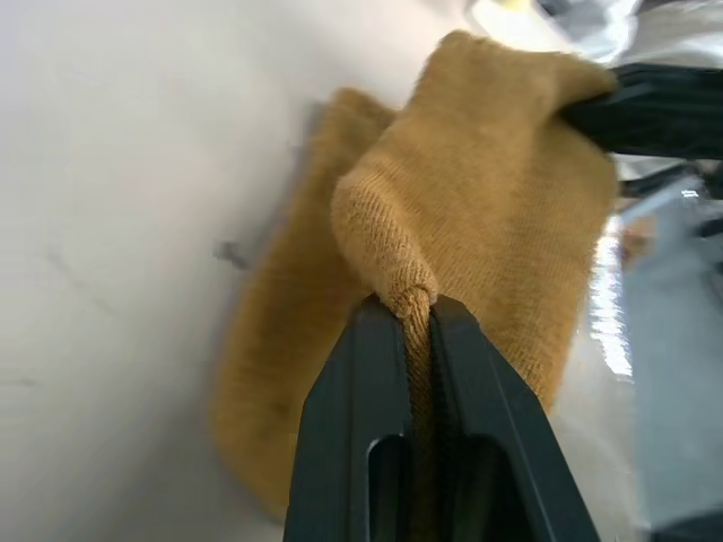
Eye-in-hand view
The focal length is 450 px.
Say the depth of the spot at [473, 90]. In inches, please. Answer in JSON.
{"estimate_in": 5.9}

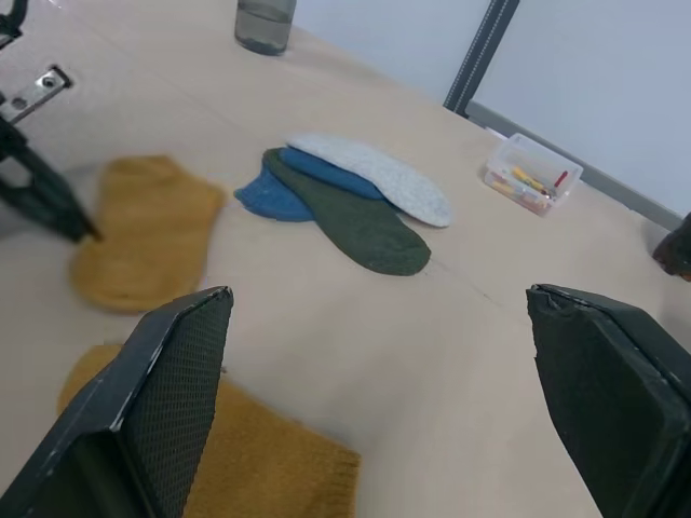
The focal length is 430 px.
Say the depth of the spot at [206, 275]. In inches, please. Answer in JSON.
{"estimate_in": 11.1}

